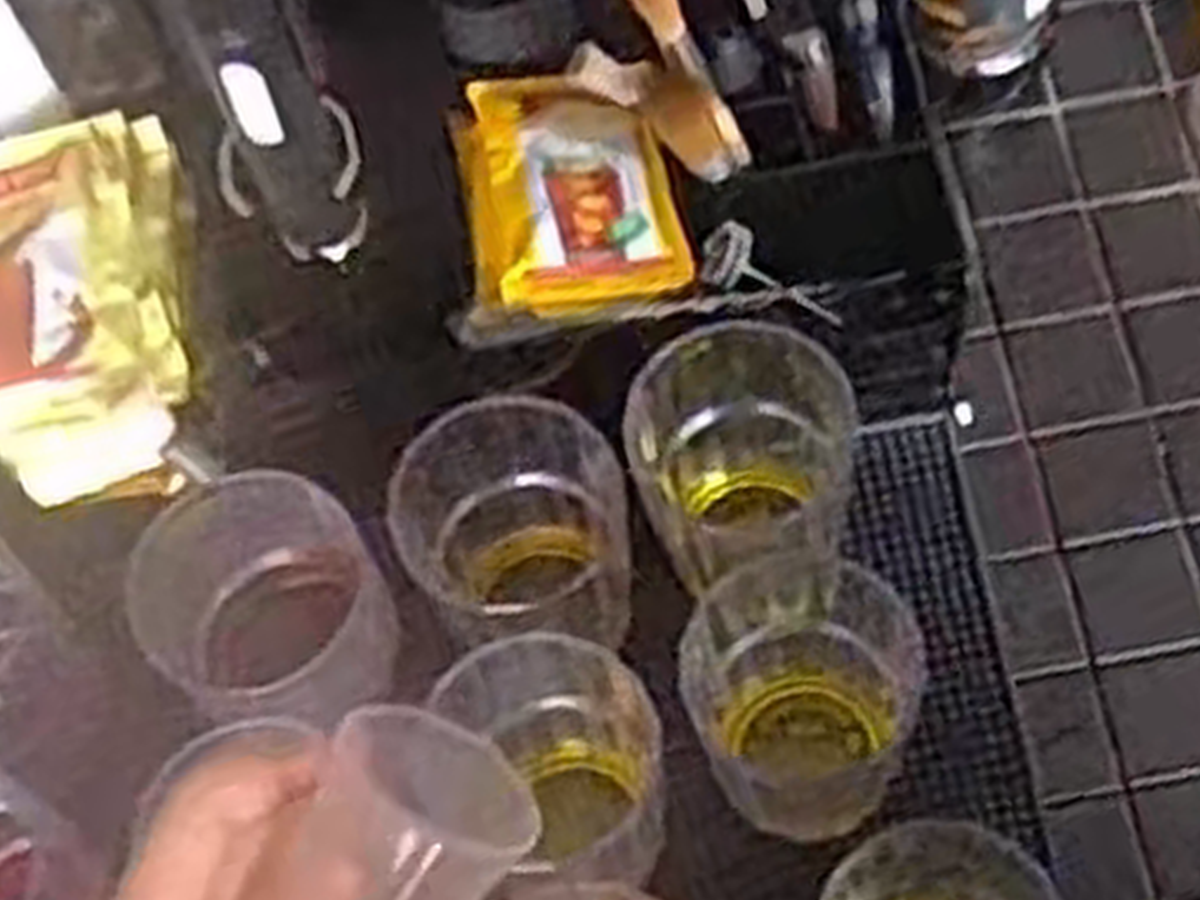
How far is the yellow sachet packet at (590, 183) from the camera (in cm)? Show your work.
Edges: (464, 203), (678, 205)
True span ≈ 7.8 cm
Span in pixels = √((678 - 464)² + (205 - 203)²) = 214 px
Focal length ≈ 1810 px
Distance = focal length · true span / span in pixels = 1810 · 7.8 / 214 = 66.0 cm
